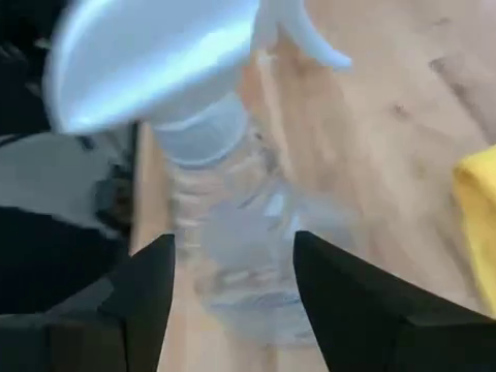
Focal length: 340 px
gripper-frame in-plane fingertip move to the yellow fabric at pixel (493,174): 203 millimeters to the right, 20 millimeters down
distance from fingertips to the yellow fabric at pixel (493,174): 246 millimeters
